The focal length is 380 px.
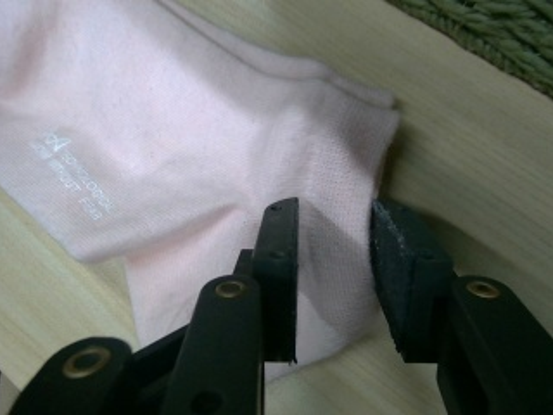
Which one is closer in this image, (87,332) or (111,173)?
(111,173)

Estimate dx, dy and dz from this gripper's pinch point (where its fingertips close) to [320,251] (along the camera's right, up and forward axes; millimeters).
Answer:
(-6, -4, -19)

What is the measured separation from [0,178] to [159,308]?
0.199ft

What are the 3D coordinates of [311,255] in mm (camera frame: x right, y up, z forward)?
(9, -12, 93)

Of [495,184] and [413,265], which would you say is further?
[495,184]

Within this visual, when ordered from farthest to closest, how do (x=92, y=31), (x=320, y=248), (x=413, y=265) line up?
1. (x=92, y=31)
2. (x=320, y=248)
3. (x=413, y=265)

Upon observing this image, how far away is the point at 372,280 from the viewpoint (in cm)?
9.0

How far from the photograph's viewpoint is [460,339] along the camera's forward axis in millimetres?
62

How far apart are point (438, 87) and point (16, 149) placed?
13.0cm

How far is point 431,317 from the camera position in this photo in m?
0.071

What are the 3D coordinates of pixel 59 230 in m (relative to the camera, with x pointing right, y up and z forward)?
(-0.058, -0.006, 0.104)

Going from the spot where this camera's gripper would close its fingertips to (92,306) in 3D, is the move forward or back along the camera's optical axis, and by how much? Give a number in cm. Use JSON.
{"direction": "forward", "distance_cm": 1.9}

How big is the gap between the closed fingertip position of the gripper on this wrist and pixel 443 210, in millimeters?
35

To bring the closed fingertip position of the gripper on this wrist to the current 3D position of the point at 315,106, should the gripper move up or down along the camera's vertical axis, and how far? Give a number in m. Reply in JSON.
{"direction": "up", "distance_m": 0.032}

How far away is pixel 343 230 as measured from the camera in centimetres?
9.2

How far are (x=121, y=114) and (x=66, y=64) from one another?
26 mm

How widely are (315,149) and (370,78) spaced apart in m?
0.045

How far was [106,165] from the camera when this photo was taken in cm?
11.0

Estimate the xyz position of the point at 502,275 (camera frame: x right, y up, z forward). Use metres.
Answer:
(0.067, -0.020, 0.107)

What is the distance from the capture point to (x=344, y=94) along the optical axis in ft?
0.312

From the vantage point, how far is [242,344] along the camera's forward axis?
0.056m

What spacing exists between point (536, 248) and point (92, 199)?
0.418 feet

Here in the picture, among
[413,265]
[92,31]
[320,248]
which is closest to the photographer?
[413,265]

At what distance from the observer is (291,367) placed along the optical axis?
0.115m

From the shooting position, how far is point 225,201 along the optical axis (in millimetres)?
99

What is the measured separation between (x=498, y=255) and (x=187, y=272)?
0.295 ft
